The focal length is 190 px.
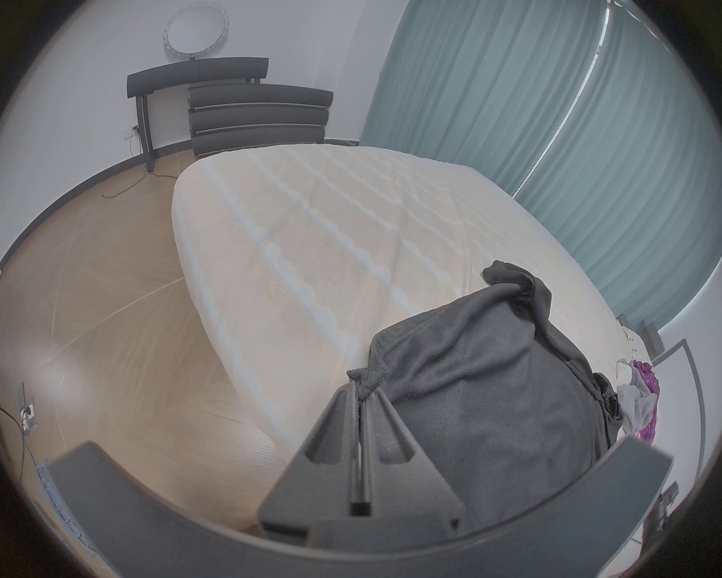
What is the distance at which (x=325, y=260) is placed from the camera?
19.0 cm

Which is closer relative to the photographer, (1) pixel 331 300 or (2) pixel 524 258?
(1) pixel 331 300

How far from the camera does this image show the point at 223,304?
0.144m

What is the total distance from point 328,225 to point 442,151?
1747mm

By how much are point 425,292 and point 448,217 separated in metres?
0.217

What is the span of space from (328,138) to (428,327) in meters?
2.242

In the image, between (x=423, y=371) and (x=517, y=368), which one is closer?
(x=423, y=371)

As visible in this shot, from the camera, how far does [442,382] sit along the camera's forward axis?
0.418 feet

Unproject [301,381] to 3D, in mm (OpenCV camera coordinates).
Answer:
(-42, 65, 126)

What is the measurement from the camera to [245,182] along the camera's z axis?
0.763 ft

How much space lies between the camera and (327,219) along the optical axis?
0.230 metres

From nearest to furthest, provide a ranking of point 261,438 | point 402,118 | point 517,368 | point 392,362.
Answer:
point 392,362
point 517,368
point 261,438
point 402,118

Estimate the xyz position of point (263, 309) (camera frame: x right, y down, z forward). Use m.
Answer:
(-0.079, 0.017, 0.147)

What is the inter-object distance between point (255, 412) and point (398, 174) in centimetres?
49.4

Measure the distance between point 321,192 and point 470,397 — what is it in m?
0.302

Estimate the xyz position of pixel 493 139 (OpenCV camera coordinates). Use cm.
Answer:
(98.1, -110.6, 103.4)

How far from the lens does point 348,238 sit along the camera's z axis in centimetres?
21.8

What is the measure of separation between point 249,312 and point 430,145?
1.937 metres

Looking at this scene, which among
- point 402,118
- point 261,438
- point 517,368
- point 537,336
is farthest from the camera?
point 402,118

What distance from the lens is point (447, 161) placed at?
4.538 ft

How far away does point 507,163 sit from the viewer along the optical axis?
41.40 inches

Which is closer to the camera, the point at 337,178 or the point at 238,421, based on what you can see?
the point at 337,178

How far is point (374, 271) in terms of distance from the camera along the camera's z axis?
19.9 centimetres
